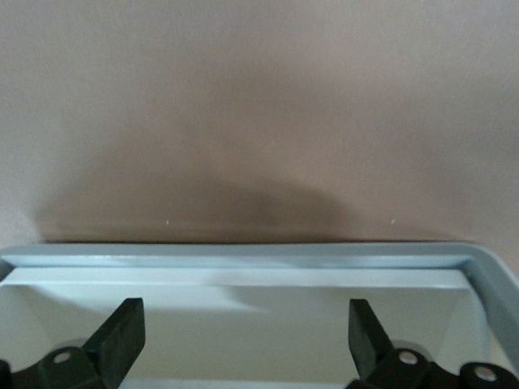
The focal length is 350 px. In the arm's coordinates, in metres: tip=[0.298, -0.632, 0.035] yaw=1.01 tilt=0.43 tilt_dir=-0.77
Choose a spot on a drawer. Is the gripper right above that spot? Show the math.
Drawer: at (249, 256)
Going straight down, the gripper lands at: (251, 292)
Offset right in the picture ~ -0.002 m
Offset up in the picture ~ 0.013 m
Picture right, in the arm's axes = (cos(yaw), sin(yaw)) = (cos(1.01), sin(1.01)) = (0.532, 0.847)
Picture up, in the arm's axes = (-sin(yaw), cos(yaw)) = (-0.847, 0.532)
Move = offset right * picture right + offset up * picture up = -0.002 * (0.532, 0.847) + 0.013 * (-0.847, 0.532) = (-0.012, 0.005) m
Goal = tip + move = (0.298, -0.632) + (-0.012, 0.005) = (0.286, -0.627) m
Length of the move = sqrt((-0.012)**2 + 0.005**2) = 0.013 m
Lined up (within 0.02 m)? 0.013 < 0.02, so yes
